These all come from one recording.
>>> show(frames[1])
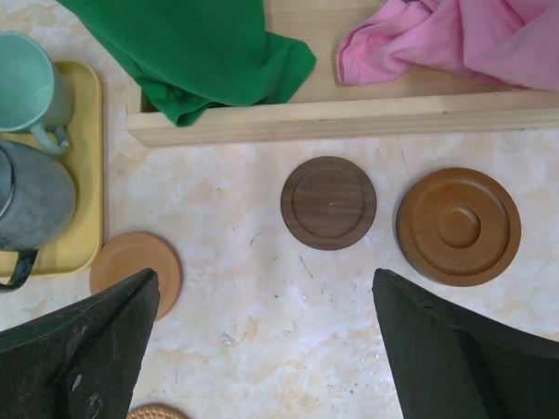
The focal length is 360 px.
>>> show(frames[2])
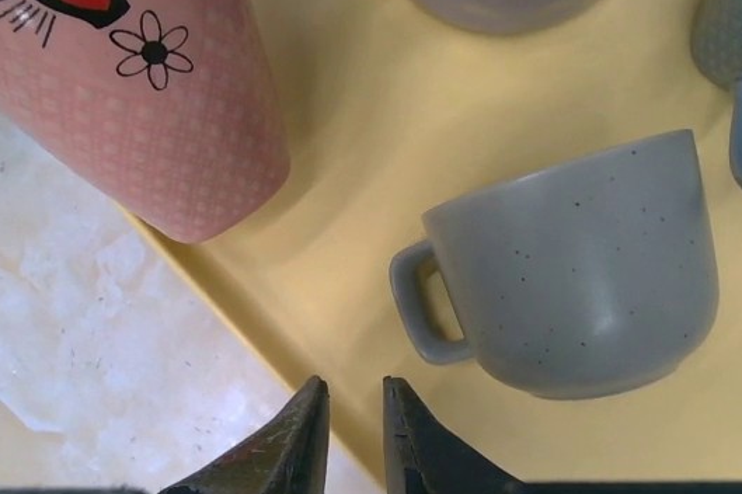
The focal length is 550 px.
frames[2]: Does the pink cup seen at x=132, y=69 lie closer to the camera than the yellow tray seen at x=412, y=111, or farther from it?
Closer.

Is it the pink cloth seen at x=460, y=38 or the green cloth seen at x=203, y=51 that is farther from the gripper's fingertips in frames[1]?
The pink cloth.

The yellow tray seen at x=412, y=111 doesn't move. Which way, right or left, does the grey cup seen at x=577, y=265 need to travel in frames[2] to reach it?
Left.

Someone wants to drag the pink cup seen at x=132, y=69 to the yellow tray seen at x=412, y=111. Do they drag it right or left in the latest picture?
Right.

